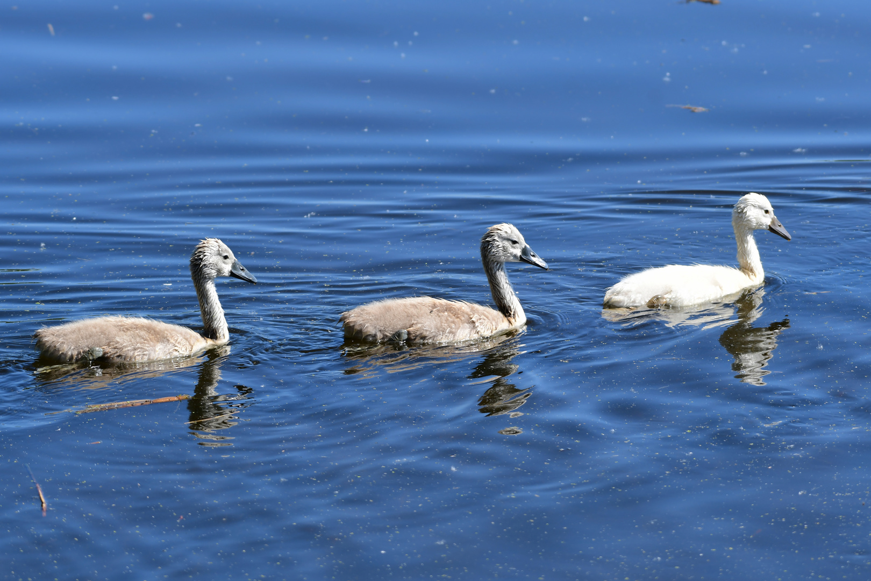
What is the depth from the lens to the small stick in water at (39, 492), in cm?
1178.1
